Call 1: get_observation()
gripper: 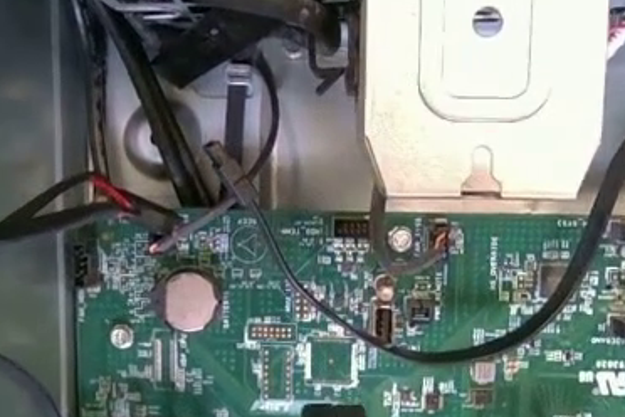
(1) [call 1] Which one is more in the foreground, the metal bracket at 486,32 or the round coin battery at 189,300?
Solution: metal bracket
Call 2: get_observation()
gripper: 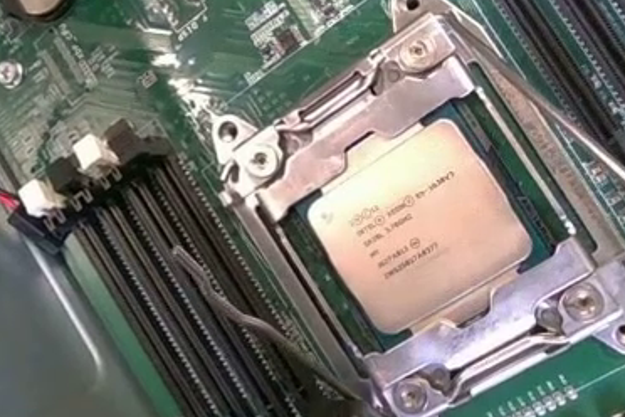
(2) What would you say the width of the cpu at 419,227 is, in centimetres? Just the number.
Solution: 4.3
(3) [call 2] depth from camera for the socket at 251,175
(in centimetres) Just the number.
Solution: 17.0
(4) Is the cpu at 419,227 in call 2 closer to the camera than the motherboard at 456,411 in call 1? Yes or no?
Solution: Yes.
